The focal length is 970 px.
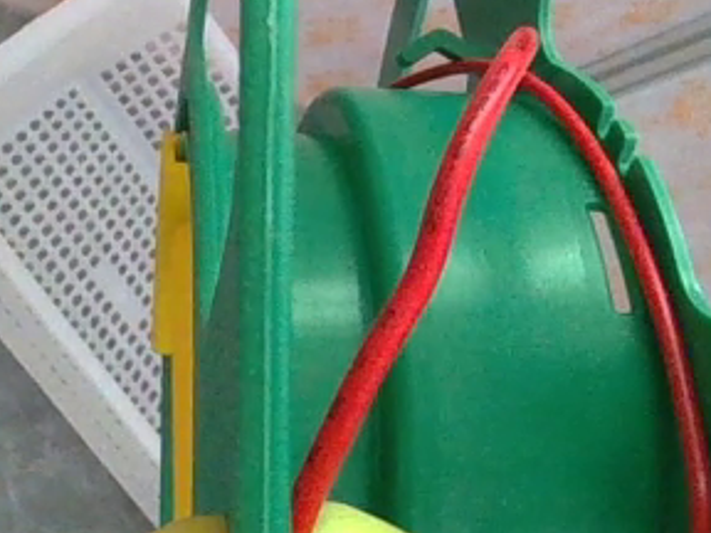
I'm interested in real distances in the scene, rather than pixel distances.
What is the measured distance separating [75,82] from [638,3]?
48.7 centimetres

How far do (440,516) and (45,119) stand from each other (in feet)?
1.910

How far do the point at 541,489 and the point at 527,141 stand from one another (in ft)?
0.172

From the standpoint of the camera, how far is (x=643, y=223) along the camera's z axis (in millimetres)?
146

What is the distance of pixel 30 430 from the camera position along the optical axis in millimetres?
582

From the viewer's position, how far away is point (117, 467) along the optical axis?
569 millimetres

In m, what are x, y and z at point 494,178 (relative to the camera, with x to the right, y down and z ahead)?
(0.020, -0.013, 0.143)

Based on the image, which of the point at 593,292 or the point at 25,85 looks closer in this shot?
the point at 593,292

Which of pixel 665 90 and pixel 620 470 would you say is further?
pixel 665 90

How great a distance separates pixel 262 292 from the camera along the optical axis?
0.061m

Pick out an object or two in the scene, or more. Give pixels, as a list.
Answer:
- red cable [415,275]

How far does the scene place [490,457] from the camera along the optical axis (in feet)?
0.413

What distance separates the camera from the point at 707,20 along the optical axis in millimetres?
884

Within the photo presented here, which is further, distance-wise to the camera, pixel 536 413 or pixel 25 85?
pixel 25 85

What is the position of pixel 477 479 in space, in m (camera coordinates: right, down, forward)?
(0.015, 0.026, 0.125)

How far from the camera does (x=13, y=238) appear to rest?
0.599 m

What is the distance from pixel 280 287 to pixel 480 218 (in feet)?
0.262

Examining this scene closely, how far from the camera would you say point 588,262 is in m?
0.139
